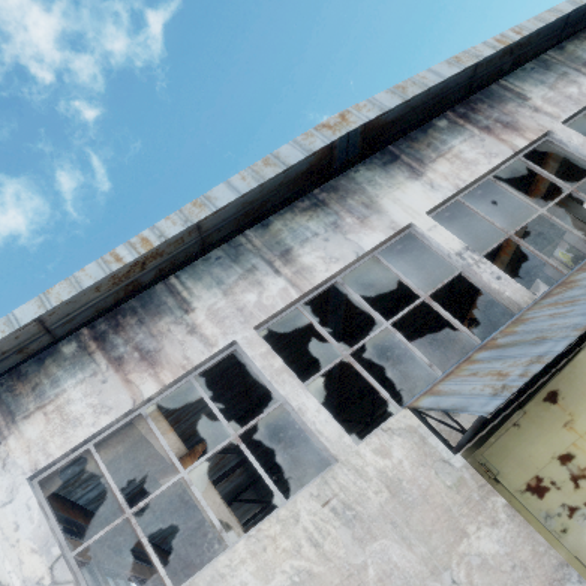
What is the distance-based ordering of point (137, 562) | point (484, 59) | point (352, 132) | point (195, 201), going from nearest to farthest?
point (195, 201)
point (352, 132)
point (484, 59)
point (137, 562)

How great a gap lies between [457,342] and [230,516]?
48.8 feet

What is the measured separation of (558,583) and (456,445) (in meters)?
1.98

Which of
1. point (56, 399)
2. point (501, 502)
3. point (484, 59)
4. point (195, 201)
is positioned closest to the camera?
point (501, 502)

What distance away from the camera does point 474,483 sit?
254 inches

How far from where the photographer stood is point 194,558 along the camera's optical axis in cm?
2251

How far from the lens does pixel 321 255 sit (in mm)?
8983

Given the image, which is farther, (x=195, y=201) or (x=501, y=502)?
(x=195, y=201)

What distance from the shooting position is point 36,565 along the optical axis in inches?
235

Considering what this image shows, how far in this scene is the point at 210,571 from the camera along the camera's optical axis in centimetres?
588

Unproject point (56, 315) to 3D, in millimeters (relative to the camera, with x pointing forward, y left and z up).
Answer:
(7755, 3889, -395)

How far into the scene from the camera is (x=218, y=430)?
14800 millimetres

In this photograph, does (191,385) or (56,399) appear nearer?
(56,399)

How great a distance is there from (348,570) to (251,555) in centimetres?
128

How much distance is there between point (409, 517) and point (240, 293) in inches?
179

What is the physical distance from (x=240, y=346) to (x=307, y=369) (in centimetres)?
840

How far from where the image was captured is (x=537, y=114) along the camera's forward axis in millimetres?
11126

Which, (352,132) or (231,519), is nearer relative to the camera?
(231,519)

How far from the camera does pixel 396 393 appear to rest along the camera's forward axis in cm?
2697

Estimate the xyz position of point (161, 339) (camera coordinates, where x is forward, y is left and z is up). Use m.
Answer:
(8.02, 2.24, -0.81)

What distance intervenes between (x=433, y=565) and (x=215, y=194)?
6.95 metres

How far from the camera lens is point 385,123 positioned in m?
10.5

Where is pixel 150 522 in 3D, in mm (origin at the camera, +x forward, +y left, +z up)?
(15910, 4990, -8046)
